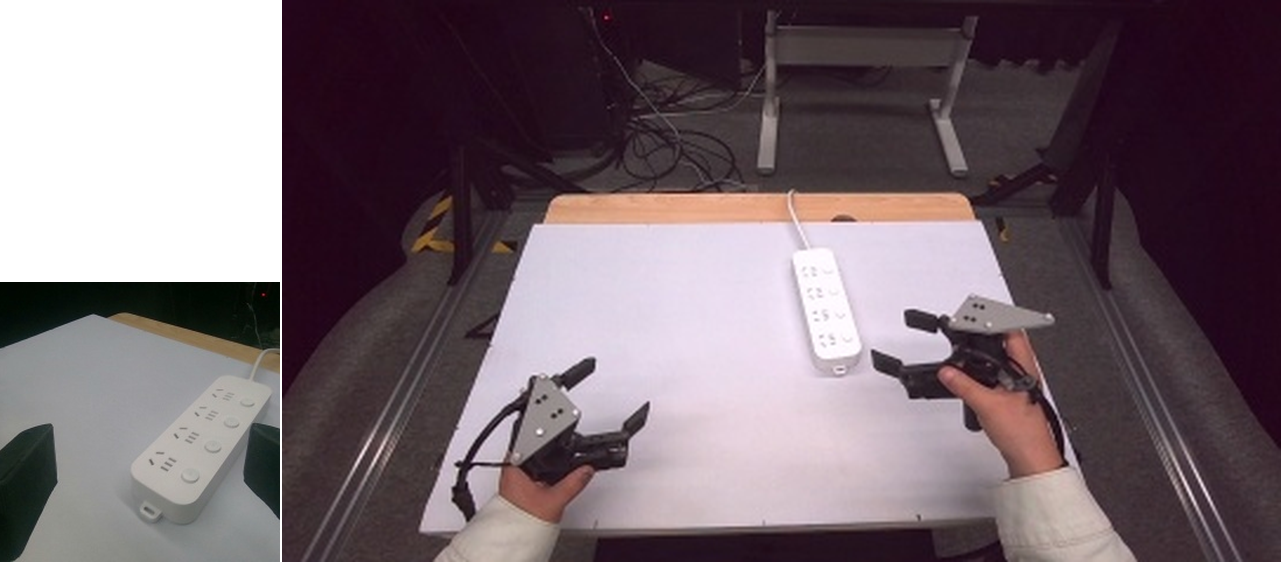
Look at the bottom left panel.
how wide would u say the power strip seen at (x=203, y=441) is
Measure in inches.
around 2.7 in

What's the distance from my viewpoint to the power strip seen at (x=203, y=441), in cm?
around 24.1 cm

